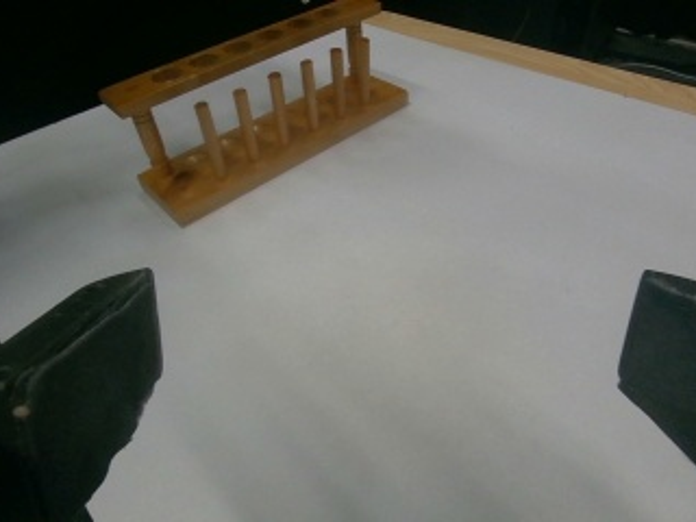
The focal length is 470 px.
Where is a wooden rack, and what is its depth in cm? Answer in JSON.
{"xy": [196, 179], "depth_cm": 35.8}
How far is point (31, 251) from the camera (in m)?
0.336
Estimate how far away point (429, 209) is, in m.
0.335
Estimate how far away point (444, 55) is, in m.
0.514
